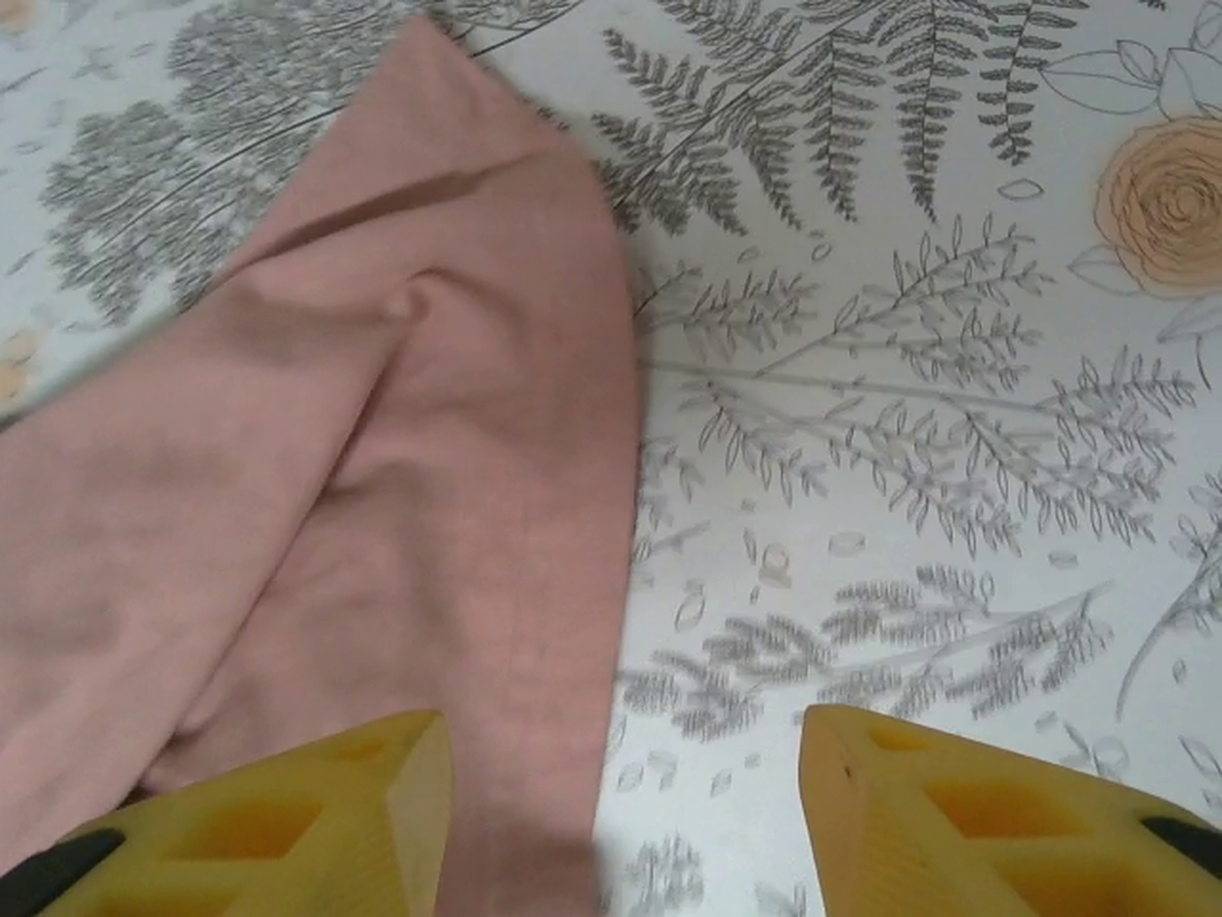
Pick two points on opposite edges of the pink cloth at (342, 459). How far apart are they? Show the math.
True span ~ 15.3 cm
Opposite edges: (13, 427), (633, 488)
Apparent span = sqrt((633 - 13)**2 + (488 - 427)**2) = 623 px
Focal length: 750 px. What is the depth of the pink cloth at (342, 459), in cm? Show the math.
Depth = focal length * true span / apparent span = 750 * 15.3 / 623 = 18.4 cm
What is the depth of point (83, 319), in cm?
20.0
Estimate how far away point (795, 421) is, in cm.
17.4
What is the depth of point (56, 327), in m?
0.202
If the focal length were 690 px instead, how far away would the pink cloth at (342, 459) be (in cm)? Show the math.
Depth = focal length * true span / apparent span = 690 * 15.3 / 623 = 16.9 cm
